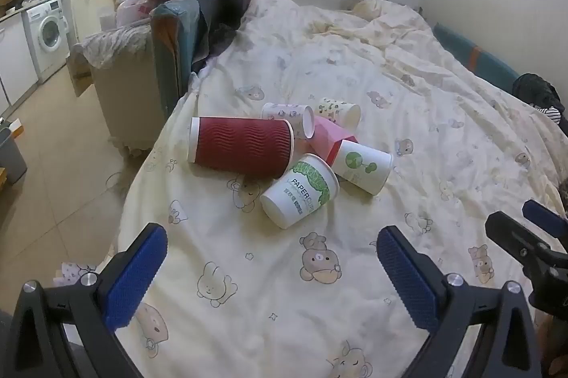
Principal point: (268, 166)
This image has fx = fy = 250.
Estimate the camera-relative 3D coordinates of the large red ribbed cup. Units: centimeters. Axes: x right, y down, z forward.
(-1.7, -0.8, 30.9)

